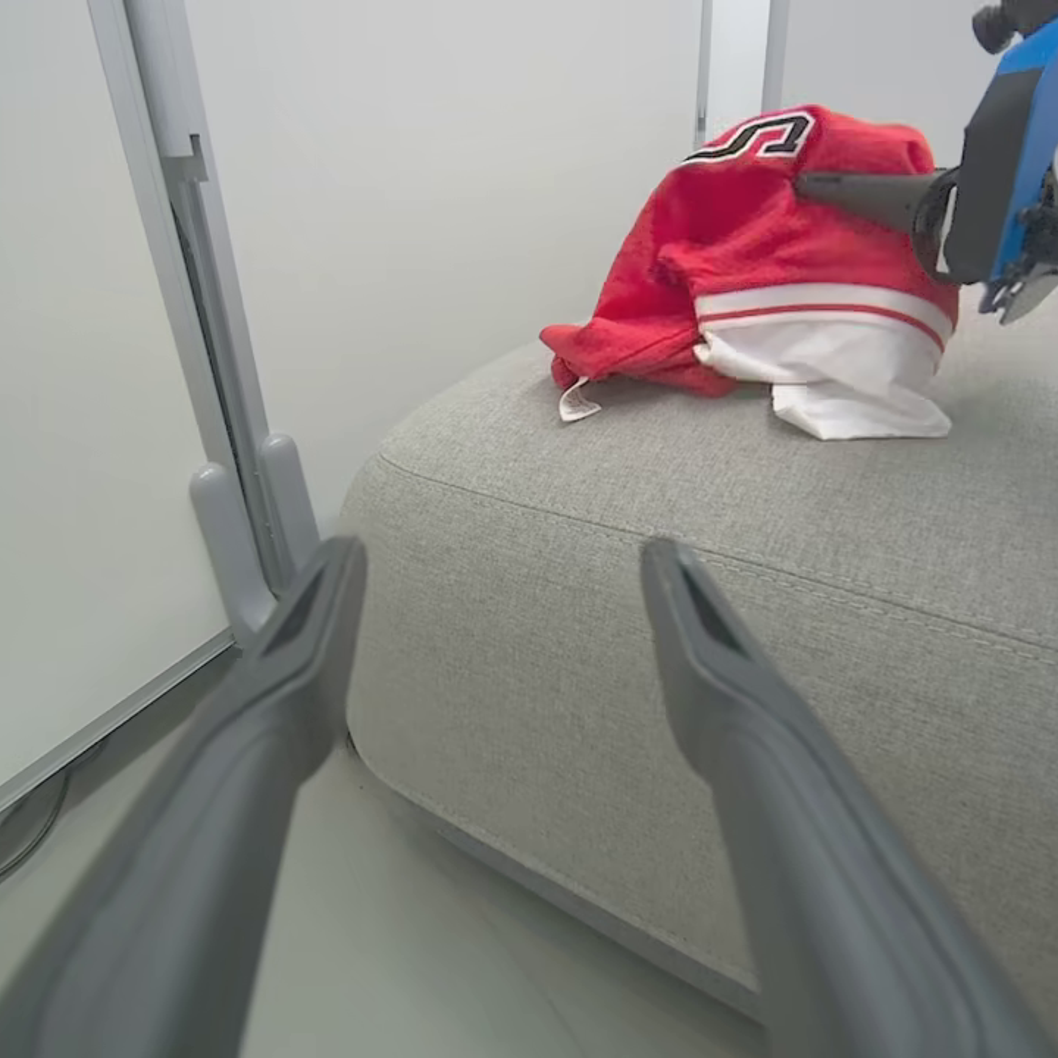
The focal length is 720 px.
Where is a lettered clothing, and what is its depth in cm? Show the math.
Pixel: (760, 250)
Edges: (745, 380), (762, 112)
Span in the image = √((762 - 745)² + (380 - 112)²) = 269 px
Real span ≈ 13.6 cm
Distance = focal length · real span / span in the image = 720 · 13.6 / 269 = 36.4 cm
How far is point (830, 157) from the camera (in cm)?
33.6
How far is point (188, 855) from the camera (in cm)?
6.2
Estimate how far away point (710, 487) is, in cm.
32.0
